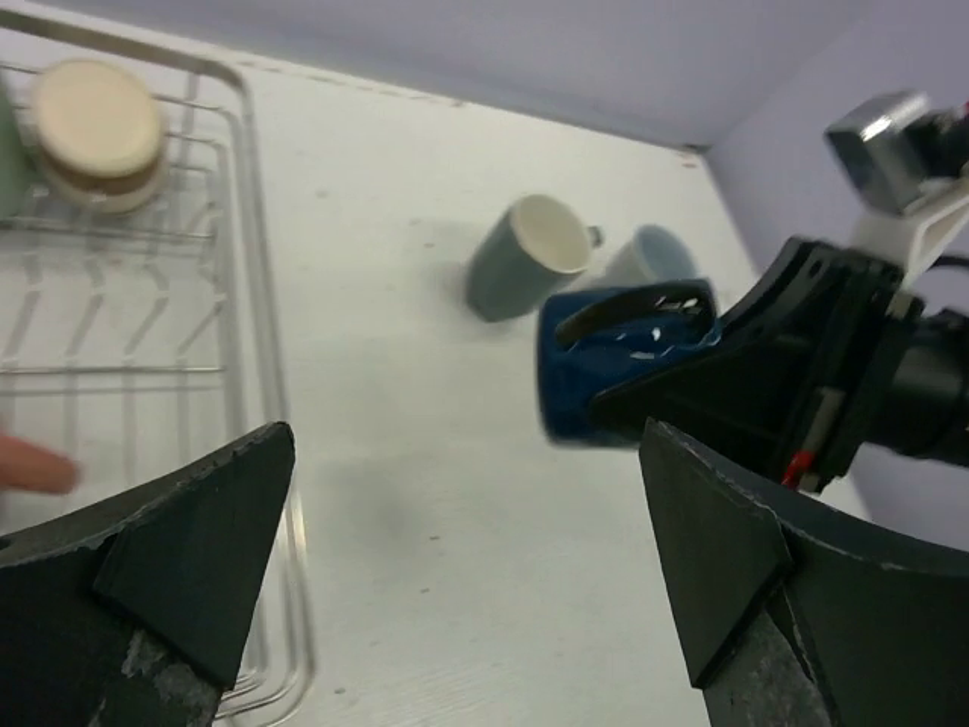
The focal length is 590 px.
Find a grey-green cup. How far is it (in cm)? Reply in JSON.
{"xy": [523, 258], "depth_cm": 47.4}
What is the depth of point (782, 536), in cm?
7.5
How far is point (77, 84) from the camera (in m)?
0.322
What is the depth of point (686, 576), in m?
0.111
